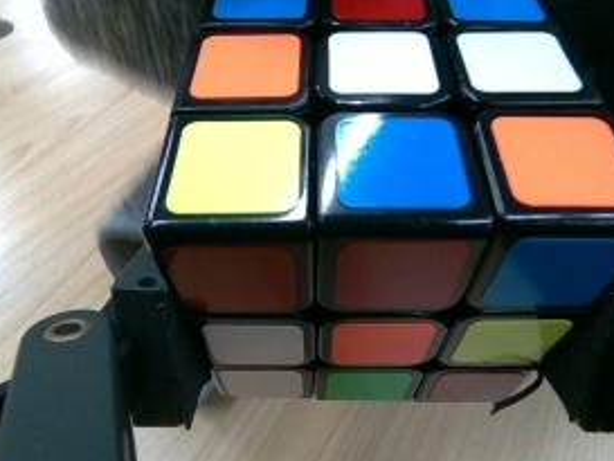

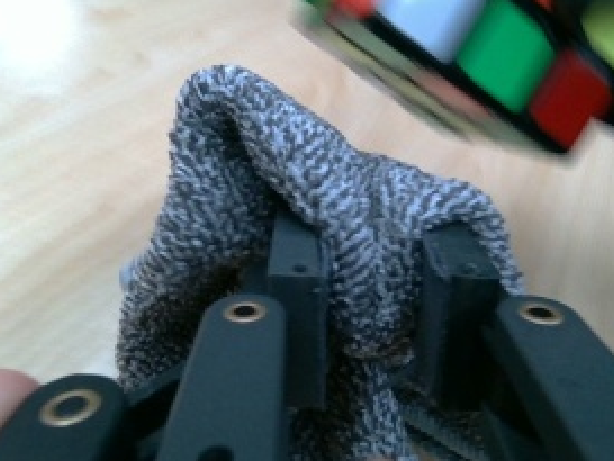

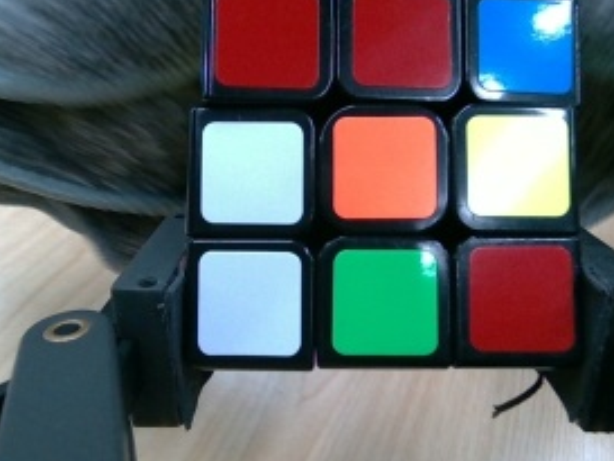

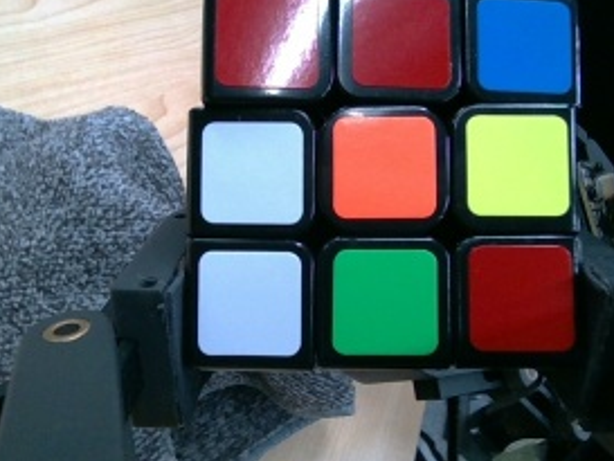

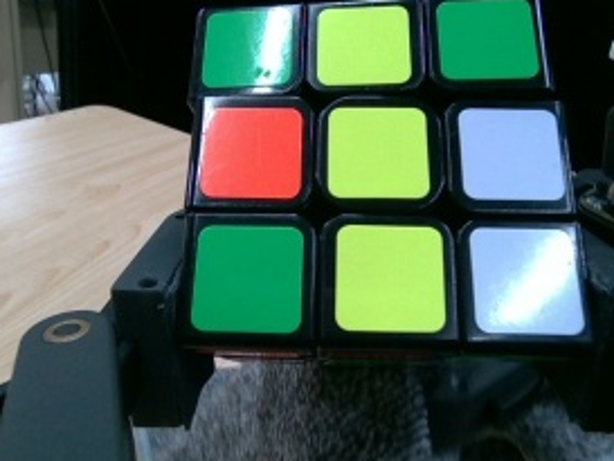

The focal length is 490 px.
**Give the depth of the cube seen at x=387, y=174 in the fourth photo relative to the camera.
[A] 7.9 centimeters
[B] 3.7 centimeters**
[A] 7.9 centimeters

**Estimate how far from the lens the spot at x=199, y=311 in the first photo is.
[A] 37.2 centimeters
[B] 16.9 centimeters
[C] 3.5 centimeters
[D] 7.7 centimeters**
[D] 7.7 centimeters

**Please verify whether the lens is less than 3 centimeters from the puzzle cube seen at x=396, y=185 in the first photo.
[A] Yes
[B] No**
[B] No

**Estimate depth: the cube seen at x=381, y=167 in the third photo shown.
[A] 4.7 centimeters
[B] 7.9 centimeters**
[B] 7.9 centimeters

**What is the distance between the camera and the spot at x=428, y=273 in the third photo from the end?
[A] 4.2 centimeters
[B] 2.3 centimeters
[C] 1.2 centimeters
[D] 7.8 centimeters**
[D] 7.8 centimeters

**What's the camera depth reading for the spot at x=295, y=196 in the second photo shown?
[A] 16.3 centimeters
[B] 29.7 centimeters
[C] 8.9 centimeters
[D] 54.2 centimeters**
[C] 8.9 centimeters

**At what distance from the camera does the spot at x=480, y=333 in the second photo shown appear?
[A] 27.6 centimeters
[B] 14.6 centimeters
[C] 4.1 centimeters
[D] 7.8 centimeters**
[D] 7.8 centimeters

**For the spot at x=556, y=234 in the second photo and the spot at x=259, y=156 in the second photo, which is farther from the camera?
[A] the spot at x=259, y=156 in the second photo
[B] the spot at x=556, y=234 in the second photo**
[B] the spot at x=556, y=234 in the second photo

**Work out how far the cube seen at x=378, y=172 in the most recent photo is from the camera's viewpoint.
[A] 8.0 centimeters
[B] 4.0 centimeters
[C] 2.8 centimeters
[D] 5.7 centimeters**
[A] 8.0 centimeters

